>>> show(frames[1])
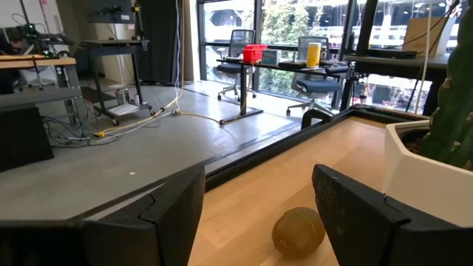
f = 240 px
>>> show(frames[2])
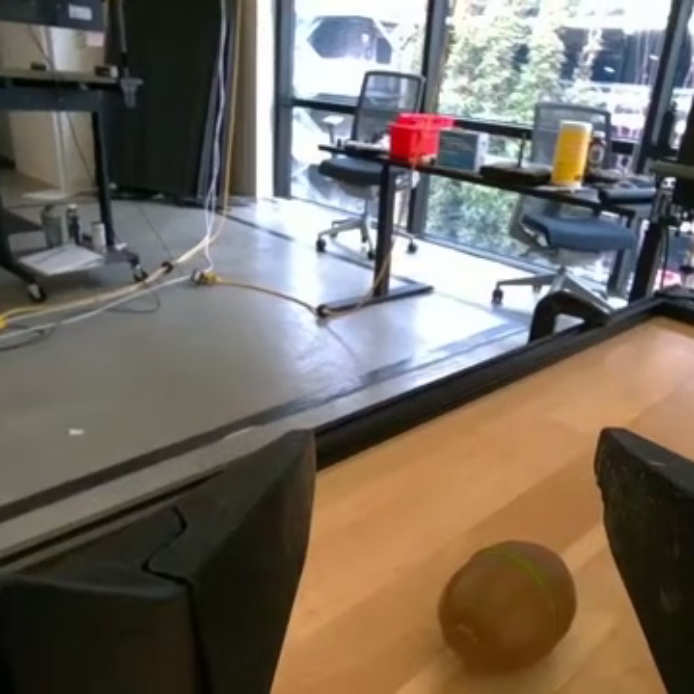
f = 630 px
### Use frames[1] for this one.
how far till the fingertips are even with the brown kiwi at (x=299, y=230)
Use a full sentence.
Ignoring sideways offset, the brown kiwi at (x=299, y=230) is ahead of the fingertips along the gripper's axis by 11.2 centimetres.

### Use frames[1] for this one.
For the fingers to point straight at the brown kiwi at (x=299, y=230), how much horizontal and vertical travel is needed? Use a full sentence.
In the wrist camera view, aligning the jaws with the brown kiwi at (x=299, y=230) takes a move of 5.6 centimetres right and 13.0 centimetres down.

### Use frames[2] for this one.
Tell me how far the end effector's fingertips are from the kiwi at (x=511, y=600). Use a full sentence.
Distance from the claw tips to the kiwi at (x=511, y=600) is estimated at 17.9 centimetres.

